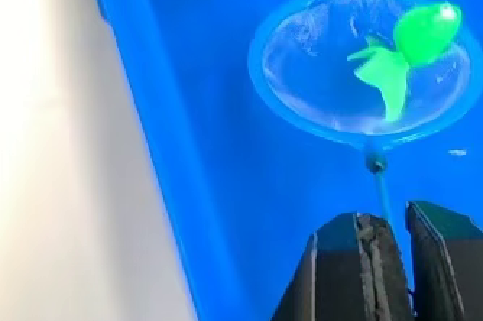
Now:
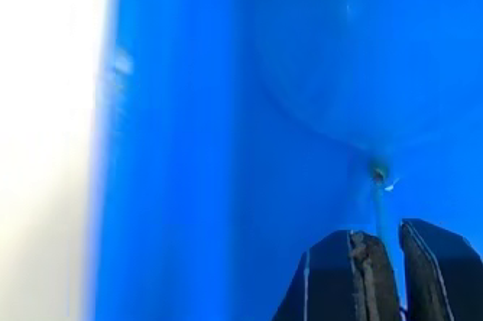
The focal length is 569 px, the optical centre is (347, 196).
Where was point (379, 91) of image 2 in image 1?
[208, 85]
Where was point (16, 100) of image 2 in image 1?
out of view
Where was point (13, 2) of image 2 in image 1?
out of view
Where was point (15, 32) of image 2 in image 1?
out of view
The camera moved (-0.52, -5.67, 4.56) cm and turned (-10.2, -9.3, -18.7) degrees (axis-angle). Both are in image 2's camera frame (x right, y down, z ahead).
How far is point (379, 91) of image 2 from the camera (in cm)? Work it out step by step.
Same point in image 1: (208, 85)
Lens distortion: small
Corrected for the turn = (208, 85) rotated by (10.2, 9.3, 18.7) degrees = (357, -46)
Disparity in y = -46 - 91 = -137 px
Pixels from centre = -46 - 196 = -242 px
Depth = (focal length * move down - pixels from centre * move ahead) / disparity = (569 * (-5.67) - (-242) * 4.56) / (-137) = (-3226.23 - (-1103.52)) / (-137) = -2122.71 / (-137) = 15.5 cm
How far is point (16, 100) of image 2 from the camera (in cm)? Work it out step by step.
Same point in image 1: out of view, so can't triangulate
Depth: about 15.3 cm
